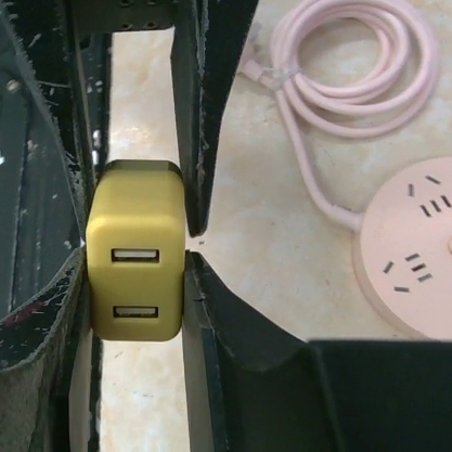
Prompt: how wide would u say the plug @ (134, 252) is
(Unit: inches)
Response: 1.0 inches

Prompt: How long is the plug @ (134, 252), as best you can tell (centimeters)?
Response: 5.5 centimeters

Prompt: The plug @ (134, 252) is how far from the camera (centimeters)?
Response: 12.0 centimeters

